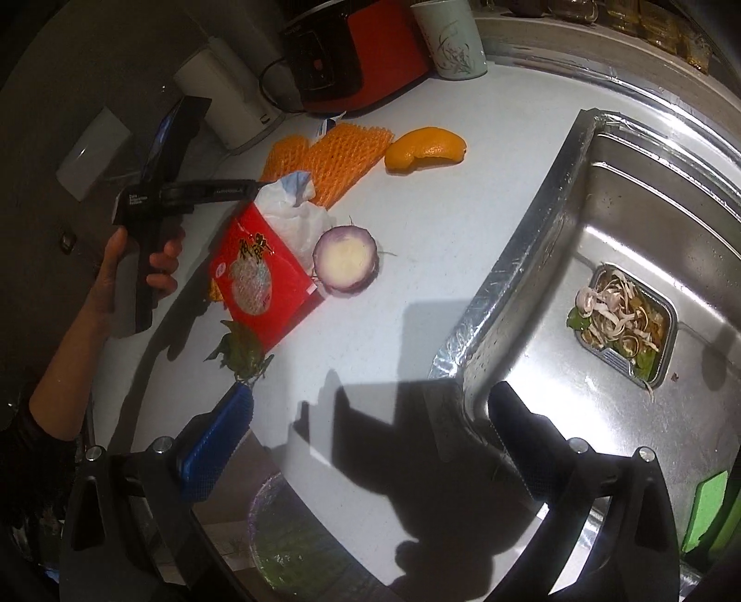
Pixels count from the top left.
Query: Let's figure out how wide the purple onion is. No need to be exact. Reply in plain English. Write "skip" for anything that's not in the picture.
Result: 5 centimetres, roughly.
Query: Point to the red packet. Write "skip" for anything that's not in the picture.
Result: (264,278)
